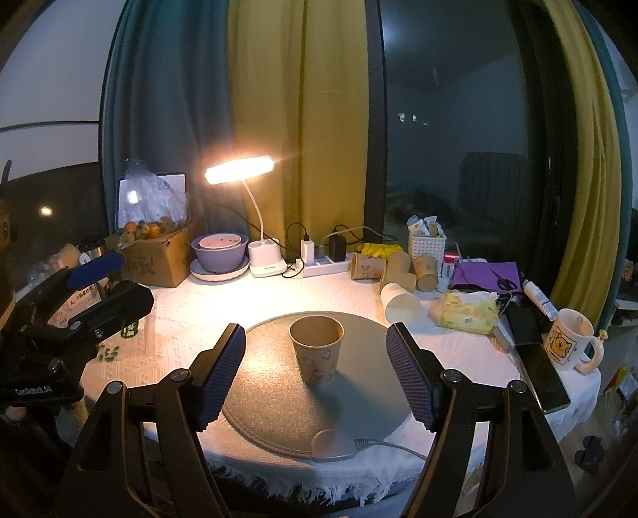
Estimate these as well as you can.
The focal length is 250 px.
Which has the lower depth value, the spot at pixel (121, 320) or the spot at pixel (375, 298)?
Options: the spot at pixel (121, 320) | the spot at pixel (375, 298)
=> the spot at pixel (121, 320)
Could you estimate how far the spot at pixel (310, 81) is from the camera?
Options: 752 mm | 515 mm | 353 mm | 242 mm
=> 515 mm
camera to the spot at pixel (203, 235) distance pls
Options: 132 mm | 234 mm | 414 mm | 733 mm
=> 733 mm
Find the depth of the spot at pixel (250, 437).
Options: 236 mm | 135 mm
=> 236 mm
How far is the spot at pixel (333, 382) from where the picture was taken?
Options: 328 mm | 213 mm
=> 328 mm
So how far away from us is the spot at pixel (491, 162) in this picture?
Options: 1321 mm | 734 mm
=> 734 mm
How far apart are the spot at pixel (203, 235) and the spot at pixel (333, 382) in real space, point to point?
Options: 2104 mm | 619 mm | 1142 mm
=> 619 mm
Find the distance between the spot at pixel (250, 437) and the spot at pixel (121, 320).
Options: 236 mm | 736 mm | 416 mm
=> 236 mm
